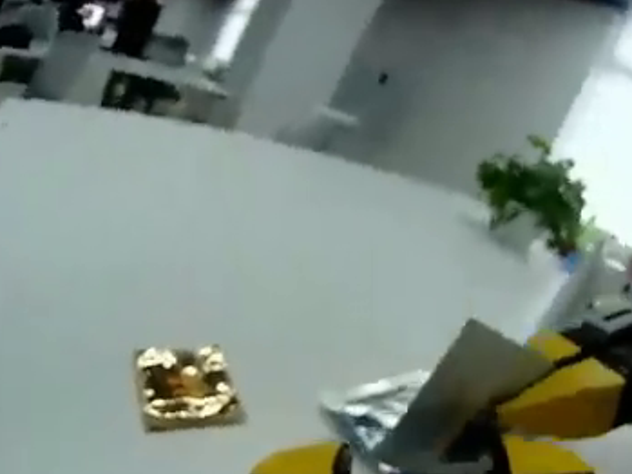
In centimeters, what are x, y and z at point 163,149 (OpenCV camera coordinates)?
(-29.7, -16.6, 68.4)

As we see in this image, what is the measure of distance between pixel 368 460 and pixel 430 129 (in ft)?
10.080

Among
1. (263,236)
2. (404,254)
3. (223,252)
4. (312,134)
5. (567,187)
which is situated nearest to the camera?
(223,252)

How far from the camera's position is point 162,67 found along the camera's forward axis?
95.76 inches

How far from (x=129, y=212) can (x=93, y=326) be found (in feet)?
0.667

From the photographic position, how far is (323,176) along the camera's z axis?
949mm

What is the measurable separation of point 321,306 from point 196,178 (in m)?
0.340

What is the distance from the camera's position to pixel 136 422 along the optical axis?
0.186 metres

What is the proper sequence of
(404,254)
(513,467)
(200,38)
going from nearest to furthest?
(513,467) < (404,254) < (200,38)

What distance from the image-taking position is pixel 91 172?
468mm

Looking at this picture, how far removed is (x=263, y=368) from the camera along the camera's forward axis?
0.879 ft

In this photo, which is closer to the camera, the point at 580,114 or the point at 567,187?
the point at 567,187

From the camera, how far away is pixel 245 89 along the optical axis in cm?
271.1

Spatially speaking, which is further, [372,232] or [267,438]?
[372,232]

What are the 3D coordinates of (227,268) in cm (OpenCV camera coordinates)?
(-9.0, 3.0, 37.9)

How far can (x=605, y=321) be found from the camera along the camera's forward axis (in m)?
0.141

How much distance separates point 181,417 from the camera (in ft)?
0.662

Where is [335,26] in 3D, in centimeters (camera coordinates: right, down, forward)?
(6.3, -165.9, 273.1)

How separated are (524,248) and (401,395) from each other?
92.7 cm

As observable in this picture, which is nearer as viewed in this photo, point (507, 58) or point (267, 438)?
point (267, 438)

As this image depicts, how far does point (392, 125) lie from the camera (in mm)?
3265

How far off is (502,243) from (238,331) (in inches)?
37.52

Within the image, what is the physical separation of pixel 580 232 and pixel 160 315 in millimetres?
1139
